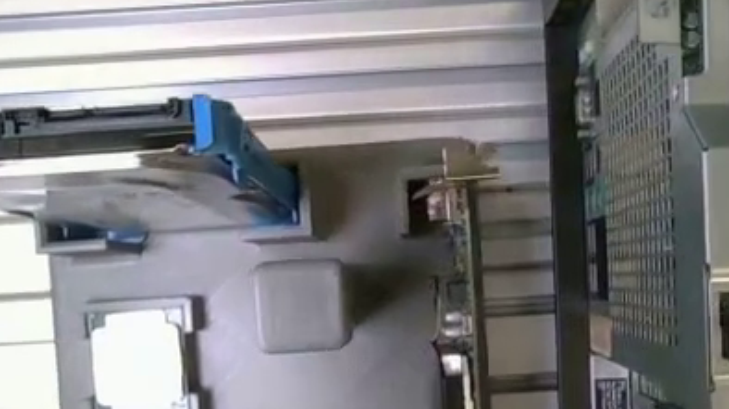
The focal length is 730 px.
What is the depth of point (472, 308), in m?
0.291
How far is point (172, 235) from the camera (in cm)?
36.5
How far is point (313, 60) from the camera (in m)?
0.373
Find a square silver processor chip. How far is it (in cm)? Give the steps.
Pixel: (143, 389)
Opposite edges: (91, 367), (187, 361)
Apparent size = sqrt((187 - 91)^2 + (367 - 361)^2) = 96 px
Actual size: about 4.7 cm
Depth = focal length * actual size / apparent size = 730 * 4.7 / 96 = 35.7 cm
